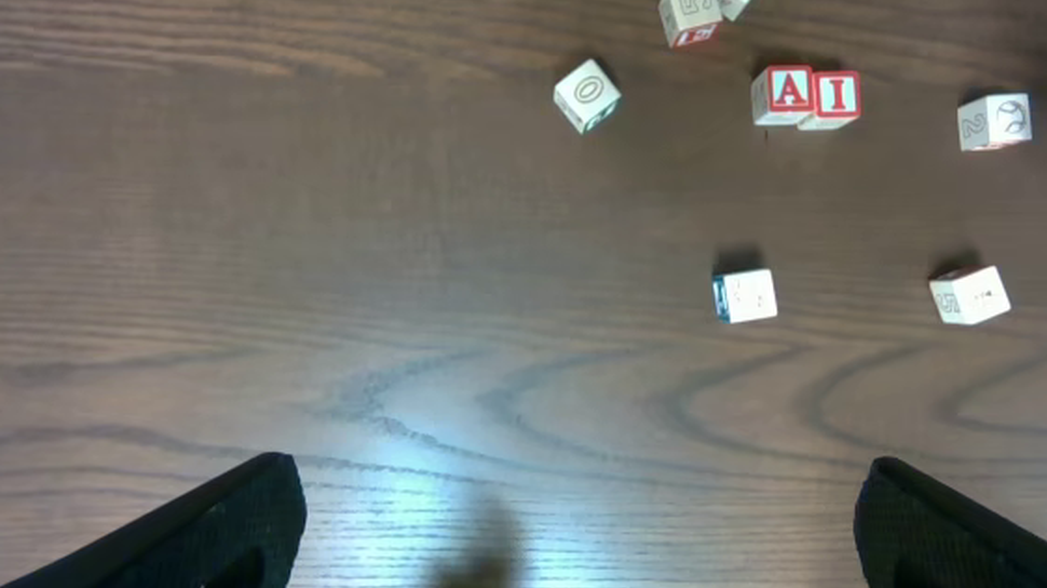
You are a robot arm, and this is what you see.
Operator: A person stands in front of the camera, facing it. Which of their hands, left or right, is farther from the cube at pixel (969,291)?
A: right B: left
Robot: A
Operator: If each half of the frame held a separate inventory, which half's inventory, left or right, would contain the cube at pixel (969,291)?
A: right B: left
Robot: A
